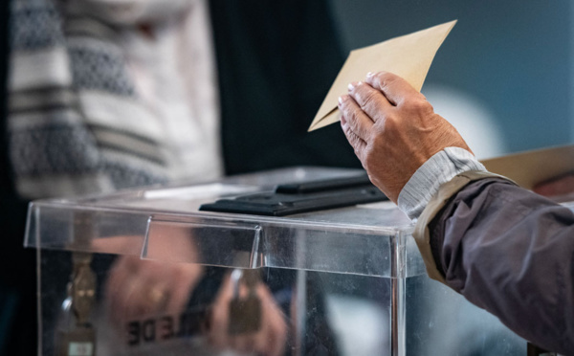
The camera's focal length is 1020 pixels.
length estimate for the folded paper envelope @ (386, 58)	15.4 cm
